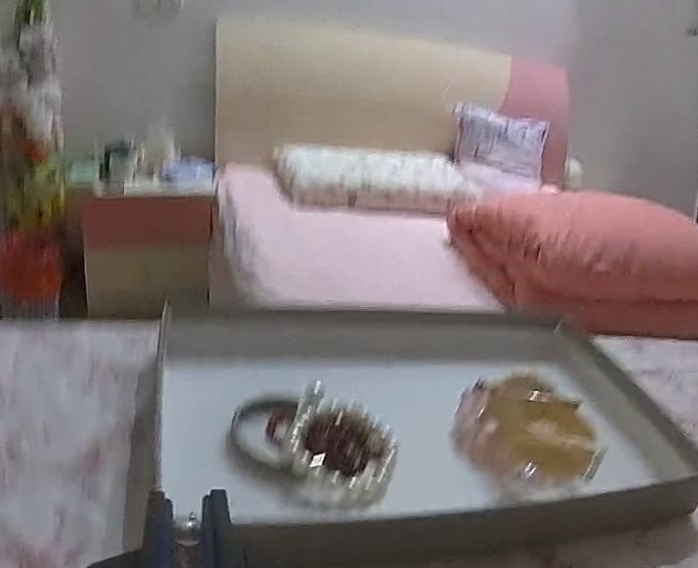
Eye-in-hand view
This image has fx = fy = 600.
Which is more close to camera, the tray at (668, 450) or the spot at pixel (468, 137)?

tray at (668, 450)

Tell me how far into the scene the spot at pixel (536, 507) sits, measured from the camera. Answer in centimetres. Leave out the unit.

26.3

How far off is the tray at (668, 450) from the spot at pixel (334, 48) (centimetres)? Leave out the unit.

202.8

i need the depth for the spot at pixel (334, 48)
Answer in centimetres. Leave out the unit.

211.9

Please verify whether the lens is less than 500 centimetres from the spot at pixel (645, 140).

yes

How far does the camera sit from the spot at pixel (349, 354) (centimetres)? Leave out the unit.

42.8

